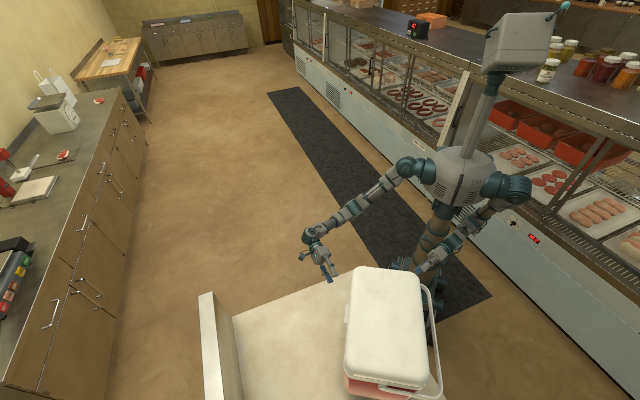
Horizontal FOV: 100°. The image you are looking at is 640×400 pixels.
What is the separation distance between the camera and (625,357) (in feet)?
5.182

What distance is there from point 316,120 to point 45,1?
4168 mm

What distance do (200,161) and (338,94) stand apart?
2.340 m

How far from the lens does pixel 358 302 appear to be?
0.945 metres

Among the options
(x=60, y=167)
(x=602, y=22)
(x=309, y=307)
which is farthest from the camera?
(x=602, y=22)

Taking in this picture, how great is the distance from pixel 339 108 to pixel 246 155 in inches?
67.80

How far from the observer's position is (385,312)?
36.03 inches

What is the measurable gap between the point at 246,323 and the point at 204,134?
3.795 meters

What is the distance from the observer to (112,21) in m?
6.504

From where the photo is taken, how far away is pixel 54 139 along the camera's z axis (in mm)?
2609

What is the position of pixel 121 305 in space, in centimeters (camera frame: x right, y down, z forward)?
(-168.3, 89.4, 227.5)

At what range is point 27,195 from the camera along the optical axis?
6.405ft

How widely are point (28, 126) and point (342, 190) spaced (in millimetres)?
3318

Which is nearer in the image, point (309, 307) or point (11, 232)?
point (309, 307)

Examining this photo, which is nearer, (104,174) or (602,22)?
(104,174)

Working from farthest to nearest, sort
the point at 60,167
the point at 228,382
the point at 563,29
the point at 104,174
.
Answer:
the point at 563,29 → the point at 104,174 → the point at 60,167 → the point at 228,382

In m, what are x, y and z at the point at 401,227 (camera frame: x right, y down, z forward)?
(0.832, 0.281, 2.740)

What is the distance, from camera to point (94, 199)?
2217 millimetres

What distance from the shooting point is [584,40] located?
6.046 meters

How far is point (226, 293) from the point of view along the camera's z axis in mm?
2309

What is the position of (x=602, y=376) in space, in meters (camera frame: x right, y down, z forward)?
(1.855, 1.159, 1.762)

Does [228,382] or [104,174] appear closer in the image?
[228,382]

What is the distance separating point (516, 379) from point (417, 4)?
10.153 meters
